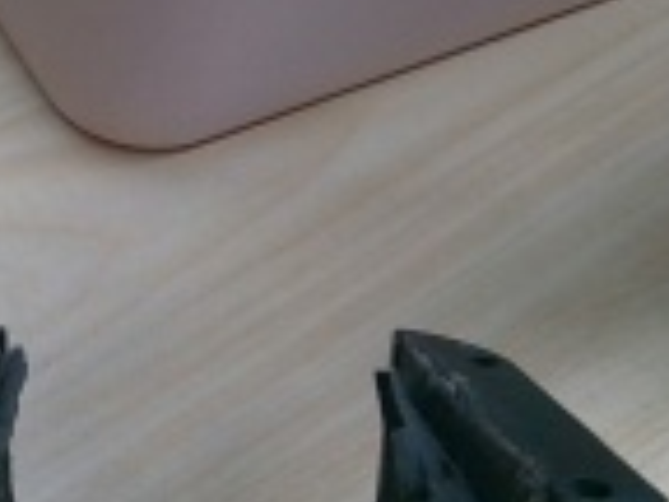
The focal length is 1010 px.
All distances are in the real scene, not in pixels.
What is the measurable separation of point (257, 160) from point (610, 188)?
0.067 meters

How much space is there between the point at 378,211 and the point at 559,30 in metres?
0.069

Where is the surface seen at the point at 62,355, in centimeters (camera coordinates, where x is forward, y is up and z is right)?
(15.2, -1.6, -4.2)

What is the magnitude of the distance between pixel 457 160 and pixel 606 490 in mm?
125

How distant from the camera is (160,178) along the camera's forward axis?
0.585 feet

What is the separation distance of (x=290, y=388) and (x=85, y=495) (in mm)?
37

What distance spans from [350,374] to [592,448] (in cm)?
8.1

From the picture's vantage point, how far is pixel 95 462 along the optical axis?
14.3 centimetres

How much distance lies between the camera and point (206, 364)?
15.8 centimetres

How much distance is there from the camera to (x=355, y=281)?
0.176 metres

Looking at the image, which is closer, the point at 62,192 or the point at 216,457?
the point at 216,457

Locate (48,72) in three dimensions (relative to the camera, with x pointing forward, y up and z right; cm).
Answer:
(17.4, 3.2, -5.0)

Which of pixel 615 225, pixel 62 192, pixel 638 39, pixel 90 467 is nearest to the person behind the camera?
pixel 90 467

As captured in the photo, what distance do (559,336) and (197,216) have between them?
0.211 feet

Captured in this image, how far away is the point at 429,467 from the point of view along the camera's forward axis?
0.095 metres

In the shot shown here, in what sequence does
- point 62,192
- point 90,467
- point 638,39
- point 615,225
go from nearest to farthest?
point 90,467
point 62,192
point 615,225
point 638,39

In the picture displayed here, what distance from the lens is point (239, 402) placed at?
15.6cm

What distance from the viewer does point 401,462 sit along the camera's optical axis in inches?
3.84

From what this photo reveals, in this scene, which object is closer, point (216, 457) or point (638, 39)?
point (216, 457)

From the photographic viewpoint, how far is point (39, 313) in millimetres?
155

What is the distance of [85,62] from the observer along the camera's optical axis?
6.53 inches

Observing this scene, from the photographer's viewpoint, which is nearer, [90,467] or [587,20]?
[90,467]

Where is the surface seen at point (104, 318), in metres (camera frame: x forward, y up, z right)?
(0.158, -0.011, -0.037)
